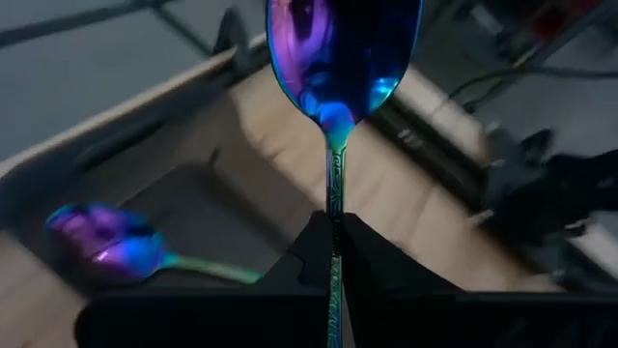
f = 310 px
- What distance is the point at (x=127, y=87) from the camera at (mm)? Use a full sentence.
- The camera sees the point at (x=127, y=87) at a depth of 1240mm.
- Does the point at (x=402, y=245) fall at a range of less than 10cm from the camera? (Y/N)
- N
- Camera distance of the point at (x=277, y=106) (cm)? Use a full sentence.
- The distance between the lens and the point at (x=277, y=106) is 34.1cm.
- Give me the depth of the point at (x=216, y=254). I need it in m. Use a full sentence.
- The estimated depth of the point at (x=216, y=254) from the camera is 0.232m.
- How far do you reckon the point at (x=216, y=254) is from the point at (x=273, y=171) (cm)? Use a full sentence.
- The vector from the point at (x=216, y=254) to the point at (x=273, y=171) has a length of 9.4cm.
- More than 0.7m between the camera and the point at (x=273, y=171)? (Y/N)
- N
